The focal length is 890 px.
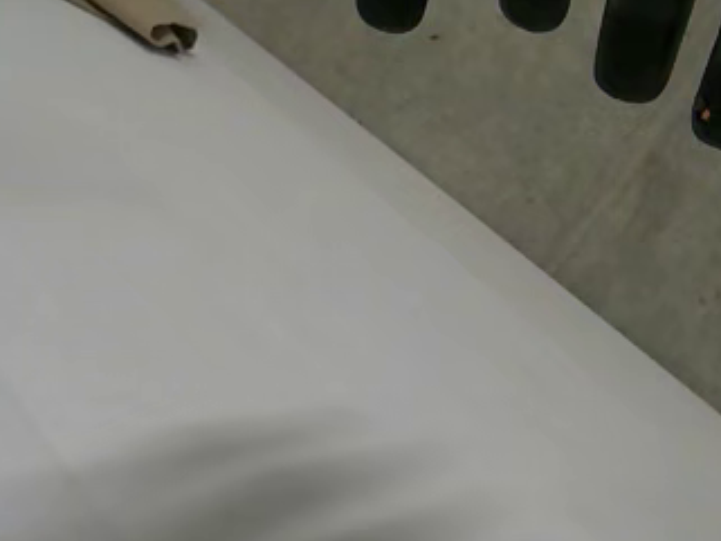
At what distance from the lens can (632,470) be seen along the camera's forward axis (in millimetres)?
402

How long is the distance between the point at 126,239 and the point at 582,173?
0.47 metres

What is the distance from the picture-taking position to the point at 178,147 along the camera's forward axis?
438mm

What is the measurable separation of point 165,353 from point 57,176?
4.07 inches

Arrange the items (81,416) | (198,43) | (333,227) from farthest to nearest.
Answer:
(198,43), (333,227), (81,416)

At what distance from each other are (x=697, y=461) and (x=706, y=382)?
0.18 metres

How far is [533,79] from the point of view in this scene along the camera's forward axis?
0.73 meters

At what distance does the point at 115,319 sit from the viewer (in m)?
0.26

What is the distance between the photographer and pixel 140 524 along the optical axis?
19.2 cm

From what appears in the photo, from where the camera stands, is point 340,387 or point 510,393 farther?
point 510,393

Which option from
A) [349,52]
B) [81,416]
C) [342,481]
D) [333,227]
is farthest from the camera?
[349,52]

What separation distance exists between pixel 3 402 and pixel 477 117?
1.984ft

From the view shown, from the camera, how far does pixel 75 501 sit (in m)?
0.19

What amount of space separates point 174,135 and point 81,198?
0.14 metres

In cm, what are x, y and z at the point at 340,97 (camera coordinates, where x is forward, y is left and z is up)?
(83.7, 1.9, 15.9)

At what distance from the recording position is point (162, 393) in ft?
0.80

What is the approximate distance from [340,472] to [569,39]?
54.6 centimetres

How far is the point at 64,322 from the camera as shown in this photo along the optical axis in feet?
0.81

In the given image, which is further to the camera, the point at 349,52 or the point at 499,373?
the point at 349,52

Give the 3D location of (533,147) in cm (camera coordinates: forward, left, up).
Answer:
(72.8, -14.0, 9.9)

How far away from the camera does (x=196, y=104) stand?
533 mm

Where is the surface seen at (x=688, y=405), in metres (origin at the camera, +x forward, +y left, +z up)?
(0.597, -0.224, -0.092)

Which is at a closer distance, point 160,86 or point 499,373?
point 499,373
